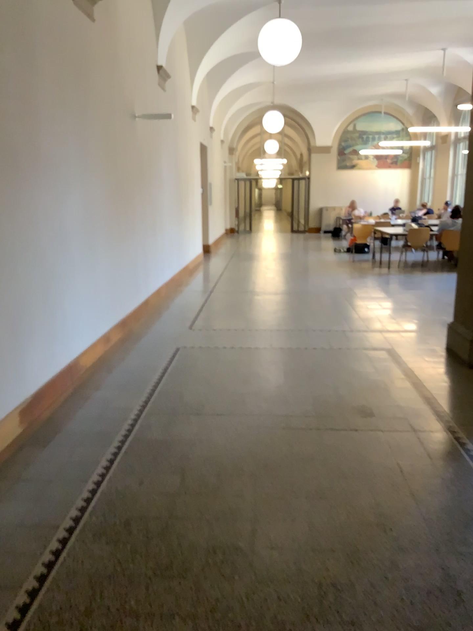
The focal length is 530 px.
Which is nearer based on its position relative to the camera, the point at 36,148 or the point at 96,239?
the point at 36,148

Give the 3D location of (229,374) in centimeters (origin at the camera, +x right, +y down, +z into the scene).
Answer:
(-5, 56, 451)

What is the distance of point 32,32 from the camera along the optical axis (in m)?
3.43

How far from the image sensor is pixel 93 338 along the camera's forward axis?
4.81 m

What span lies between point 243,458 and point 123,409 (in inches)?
44.6

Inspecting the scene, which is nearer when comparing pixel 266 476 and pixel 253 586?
pixel 253 586

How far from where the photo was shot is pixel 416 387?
4.19 m

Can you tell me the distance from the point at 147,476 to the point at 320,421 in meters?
1.27

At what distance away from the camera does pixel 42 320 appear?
3.61 metres

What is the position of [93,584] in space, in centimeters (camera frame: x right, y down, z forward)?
(-56, 108, 209)

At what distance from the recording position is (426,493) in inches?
107

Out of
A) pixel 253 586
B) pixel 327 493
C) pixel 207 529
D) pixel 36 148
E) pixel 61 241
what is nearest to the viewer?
pixel 253 586

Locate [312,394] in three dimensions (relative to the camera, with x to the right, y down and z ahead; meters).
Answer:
(0.59, 0.66, 4.07)

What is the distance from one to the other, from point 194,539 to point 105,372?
2.49m

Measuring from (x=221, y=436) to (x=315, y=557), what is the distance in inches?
48.9

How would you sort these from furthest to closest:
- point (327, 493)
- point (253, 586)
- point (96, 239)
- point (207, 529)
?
point (96, 239), point (327, 493), point (207, 529), point (253, 586)

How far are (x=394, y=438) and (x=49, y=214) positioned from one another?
276cm

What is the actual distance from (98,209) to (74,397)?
1.75 metres

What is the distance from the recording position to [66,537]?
2355mm

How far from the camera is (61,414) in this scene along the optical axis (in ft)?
12.2

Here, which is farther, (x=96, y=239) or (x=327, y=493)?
(x=96, y=239)

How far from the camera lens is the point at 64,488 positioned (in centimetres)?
277

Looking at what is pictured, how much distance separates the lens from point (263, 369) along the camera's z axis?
463 cm
